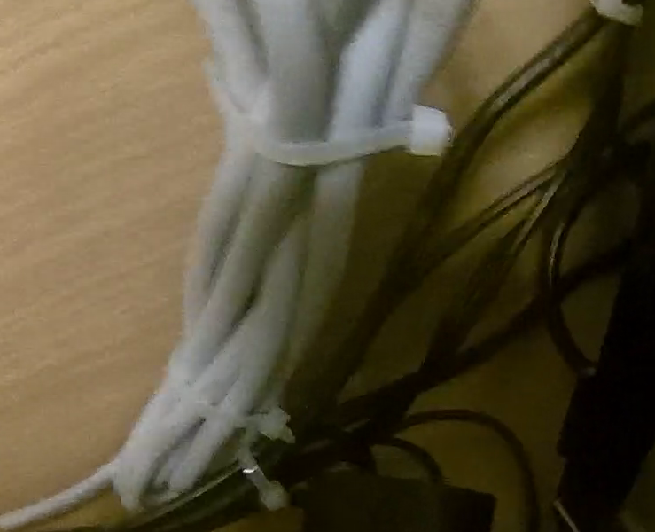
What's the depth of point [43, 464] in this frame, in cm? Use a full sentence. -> Seen from the camera, point [43, 464] lies at a depth of 17.1 cm.
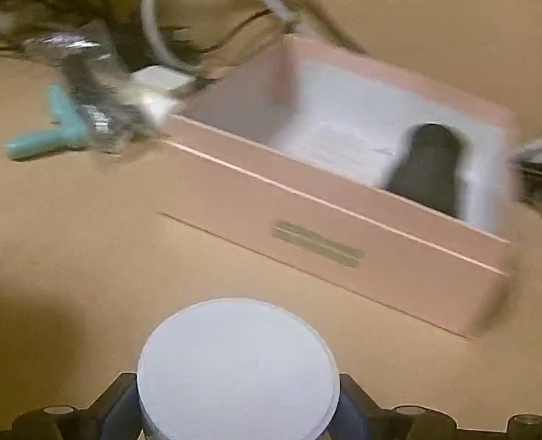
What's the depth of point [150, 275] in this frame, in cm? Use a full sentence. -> Seen from the camera, point [150, 275] lies at a depth of 29.2 cm.
